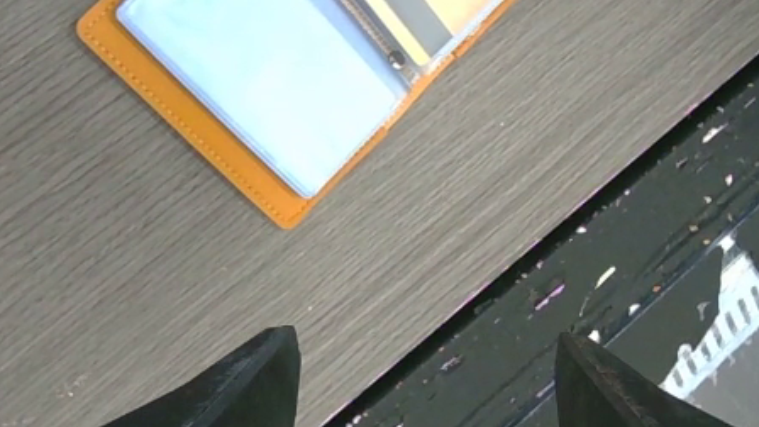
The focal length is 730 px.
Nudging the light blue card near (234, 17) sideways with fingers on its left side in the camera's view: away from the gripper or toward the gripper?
Toward the gripper
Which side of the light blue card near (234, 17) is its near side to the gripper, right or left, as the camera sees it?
Right
